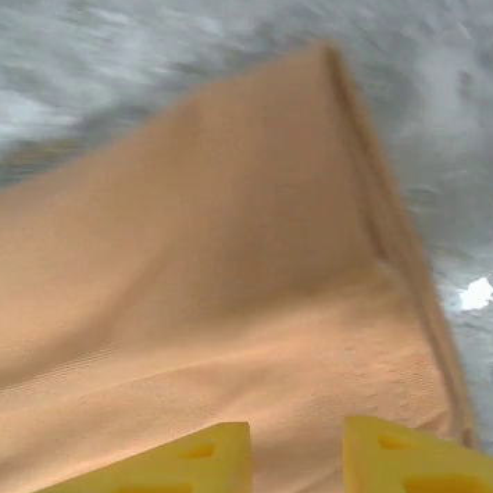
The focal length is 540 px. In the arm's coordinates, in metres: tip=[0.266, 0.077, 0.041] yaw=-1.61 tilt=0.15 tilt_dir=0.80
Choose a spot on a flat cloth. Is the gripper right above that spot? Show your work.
Flat cloth: at (150, 279)
Spot straight below the gripper: (311, 344)
Offset right in the picture ~ -0.037 m
Offset up in the picture ~ 0.016 m
Picture right, in the arm's axes = (cos(yaw), sin(yaw)) = (cos(-1.61), sin(-1.61)) = (-0.039, -0.999)
Picture up, in the arm's axes = (-sin(yaw), cos(yaw)) = (0.999, -0.039)
Move = offset right * picture right + offset up * picture up = -0.037 * (-0.039, -0.999) + 0.016 * (0.999, -0.039) = (0.017, 0.036) m
Target = tip + move = (0.266, 0.077) + (0.017, 0.036) = (0.283, 0.113) m
Distance to move = sqrt(0.017**2 + 0.036**2) = 0.040 m
Lined up (within 0.02 m)? 0.040 >= 0.02, so no
